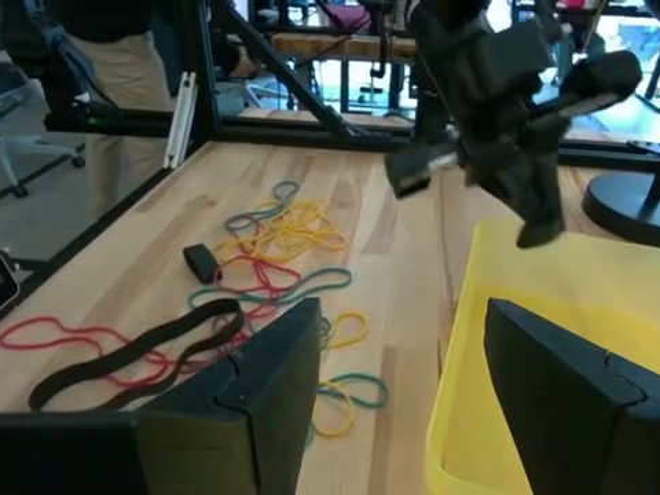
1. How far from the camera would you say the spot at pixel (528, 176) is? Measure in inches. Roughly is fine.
12 inches
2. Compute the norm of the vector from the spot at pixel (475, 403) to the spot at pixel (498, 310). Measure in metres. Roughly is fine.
0.24 metres
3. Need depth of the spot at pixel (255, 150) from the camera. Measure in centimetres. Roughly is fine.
71 centimetres
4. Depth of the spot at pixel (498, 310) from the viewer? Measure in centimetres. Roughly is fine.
10 centimetres
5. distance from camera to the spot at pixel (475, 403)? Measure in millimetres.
309 millimetres
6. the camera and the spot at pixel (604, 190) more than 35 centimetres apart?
Yes
